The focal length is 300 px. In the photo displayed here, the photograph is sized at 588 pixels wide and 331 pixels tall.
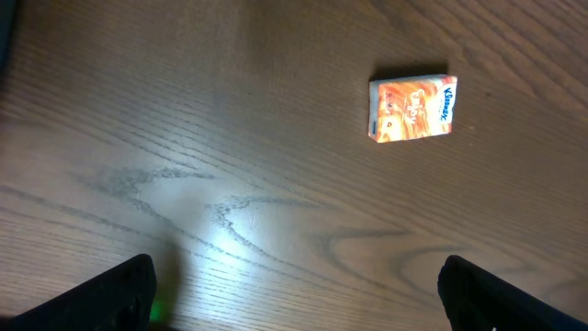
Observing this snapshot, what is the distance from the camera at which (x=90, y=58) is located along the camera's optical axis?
234 millimetres

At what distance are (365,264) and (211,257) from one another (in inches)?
6.65

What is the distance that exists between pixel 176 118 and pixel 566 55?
0.383 metres

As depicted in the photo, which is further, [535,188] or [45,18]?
[535,188]

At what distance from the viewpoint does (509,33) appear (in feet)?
0.921

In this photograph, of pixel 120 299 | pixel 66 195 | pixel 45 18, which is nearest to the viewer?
pixel 120 299

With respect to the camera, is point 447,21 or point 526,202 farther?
point 526,202

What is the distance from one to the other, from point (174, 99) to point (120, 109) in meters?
0.045

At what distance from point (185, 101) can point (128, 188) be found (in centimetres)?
9.6

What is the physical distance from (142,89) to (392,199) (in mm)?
261

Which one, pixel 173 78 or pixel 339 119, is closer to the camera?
pixel 173 78

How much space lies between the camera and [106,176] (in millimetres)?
264

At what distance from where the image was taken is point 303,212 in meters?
0.306

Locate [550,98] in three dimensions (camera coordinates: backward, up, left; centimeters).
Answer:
(-30.9, 7.0, -26.6)

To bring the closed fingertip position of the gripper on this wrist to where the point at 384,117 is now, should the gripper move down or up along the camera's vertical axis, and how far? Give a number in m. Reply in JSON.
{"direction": "up", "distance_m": 0.076}

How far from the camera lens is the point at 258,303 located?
331mm

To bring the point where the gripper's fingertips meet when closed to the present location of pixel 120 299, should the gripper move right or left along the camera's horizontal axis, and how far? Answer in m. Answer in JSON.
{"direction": "left", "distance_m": 0.046}

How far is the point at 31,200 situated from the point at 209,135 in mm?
166

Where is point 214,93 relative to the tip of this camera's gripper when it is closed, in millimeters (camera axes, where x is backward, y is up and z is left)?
(-162, 97, 69)

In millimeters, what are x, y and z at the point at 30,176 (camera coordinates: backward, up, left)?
(-254, -9, 229)

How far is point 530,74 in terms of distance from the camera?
297 millimetres

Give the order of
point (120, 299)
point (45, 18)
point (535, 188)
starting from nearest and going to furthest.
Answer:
1. point (120, 299)
2. point (45, 18)
3. point (535, 188)

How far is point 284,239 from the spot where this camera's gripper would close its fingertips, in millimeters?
220

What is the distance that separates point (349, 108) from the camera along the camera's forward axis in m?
0.280

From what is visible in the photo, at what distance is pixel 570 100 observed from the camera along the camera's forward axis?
1.027 feet

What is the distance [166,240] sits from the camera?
0.955ft

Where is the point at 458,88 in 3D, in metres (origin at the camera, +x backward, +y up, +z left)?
(-0.290, 0.076, -0.159)
